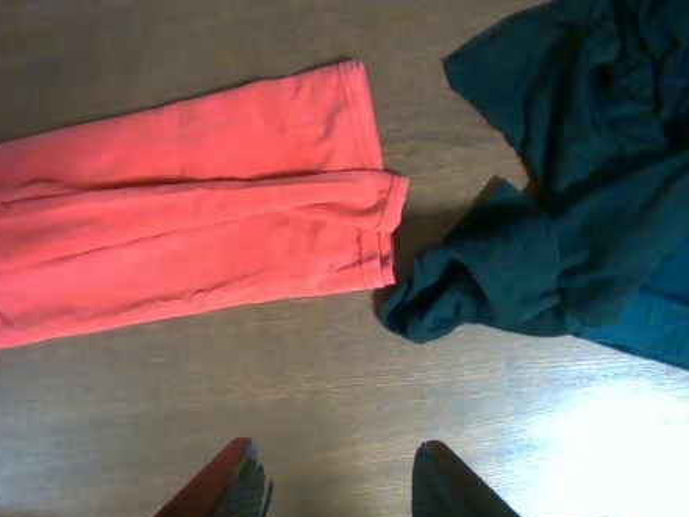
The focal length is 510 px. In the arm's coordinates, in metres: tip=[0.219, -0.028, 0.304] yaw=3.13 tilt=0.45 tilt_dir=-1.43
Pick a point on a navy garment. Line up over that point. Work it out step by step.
Navy garment: pixel (656, 100)
Where the gripper would land: (366, 331)
Gap right in the picture ≈ 0.208 m
Gap up in the picture ≈ 0.169 m
Picture right, in the arm's axes = (cos(yaw), sin(yaw)) = (cos(3.13), sin(3.13)) = (-1.000, 0.012)
Picture up, in the arm's axes = (-sin(yaw), cos(yaw)) = (-0.012, -1.000)
Move = gap right × picture right + gap up × picture up = 0.208 × (-1.000, 0.012) + 0.169 × (-0.012, -1.000) = (-0.210, -0.167) m
New position = tip + move = (0.219, -0.028) + (-0.210, -0.167) = (0.009, -0.195) m
Length of the move = √((-0.210)² + (-0.167)²) = 0.268 m
Lined up already (within 0.02 m)? 0.268 ≥ 0.02, so no
